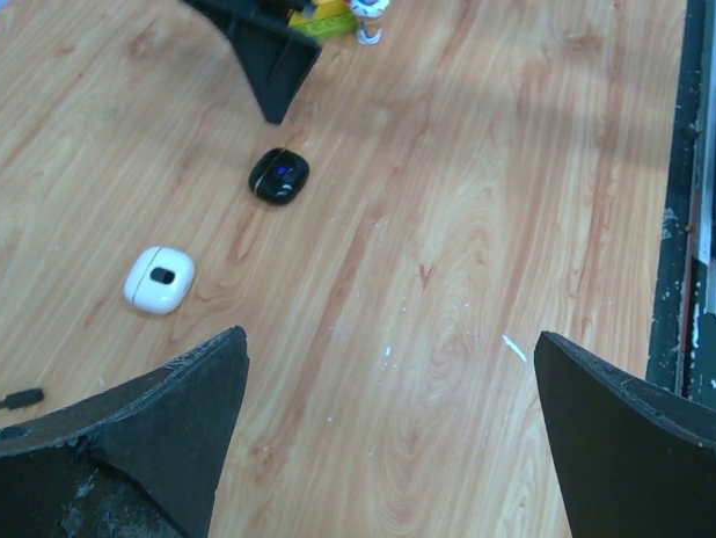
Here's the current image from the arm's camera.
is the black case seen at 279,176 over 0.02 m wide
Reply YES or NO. YES
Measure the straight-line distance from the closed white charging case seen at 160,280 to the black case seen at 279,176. ~0.133 m
